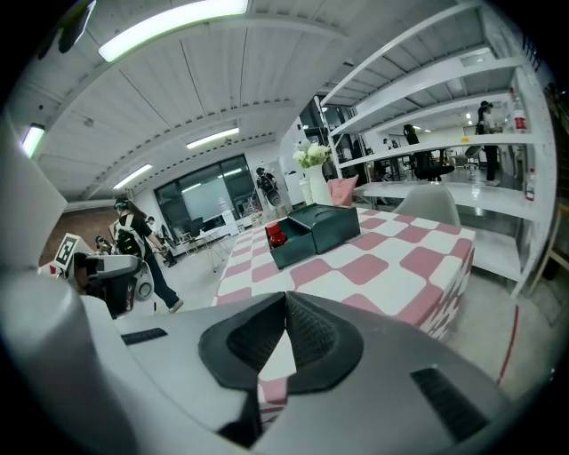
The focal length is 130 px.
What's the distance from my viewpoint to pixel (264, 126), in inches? 135.4 inches
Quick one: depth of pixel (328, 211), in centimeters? 41.2 centimeters
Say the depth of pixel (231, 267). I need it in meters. 0.413 meters
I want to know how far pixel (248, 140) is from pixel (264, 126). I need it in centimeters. 86.8 centimeters
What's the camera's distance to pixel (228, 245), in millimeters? 3465 millimeters
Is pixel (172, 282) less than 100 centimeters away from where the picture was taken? no
